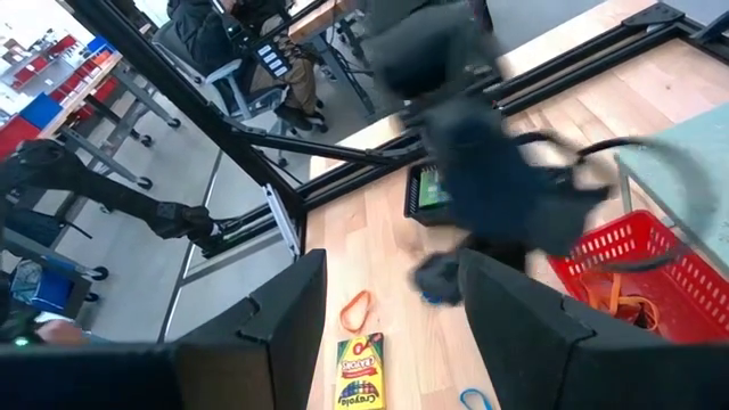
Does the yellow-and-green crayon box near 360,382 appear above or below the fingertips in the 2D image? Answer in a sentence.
The yellow-and-green crayon box near 360,382 appears below the fingertips in the 2D image.

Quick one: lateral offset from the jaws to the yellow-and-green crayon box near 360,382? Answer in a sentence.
With respect to the gripper tips, the lateral displacement of the yellow-and-green crayon box near 360,382 is 1.4 cm left.

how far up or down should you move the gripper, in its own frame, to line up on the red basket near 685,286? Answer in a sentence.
The gripper's vertical error to the red basket near 685,286, expressed in its own frame, is 15.3 cm down.

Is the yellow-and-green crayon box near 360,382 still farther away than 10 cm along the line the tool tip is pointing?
yes

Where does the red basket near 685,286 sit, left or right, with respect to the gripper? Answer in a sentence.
To reach the red basket near 685,286, the hand has to go right.

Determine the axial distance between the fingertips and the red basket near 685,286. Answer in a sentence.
In the gripper's forward direction, the gap from the tips to the red basket near 685,286 measures 22.1 cm.

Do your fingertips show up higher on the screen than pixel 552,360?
Yes.

